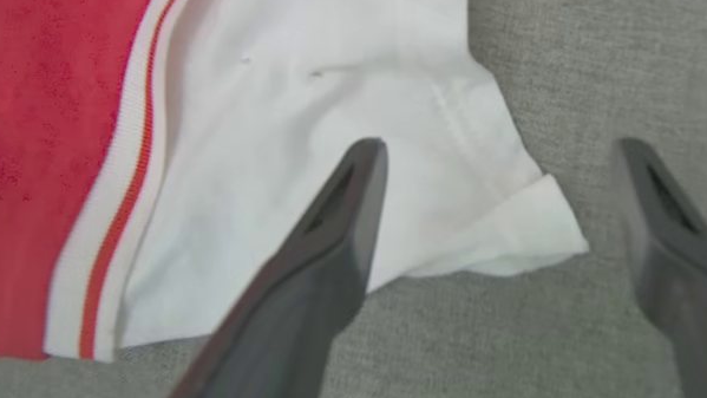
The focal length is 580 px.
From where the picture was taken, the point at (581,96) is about 14.8 centimetres away.
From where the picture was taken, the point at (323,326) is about 8.2 centimetres away.
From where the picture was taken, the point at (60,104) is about 18.2 centimetres away.
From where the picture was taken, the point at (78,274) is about 17.5 centimetres away.
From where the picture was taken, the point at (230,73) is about 16.4 centimetres away.
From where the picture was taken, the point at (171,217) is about 16.7 centimetres away.
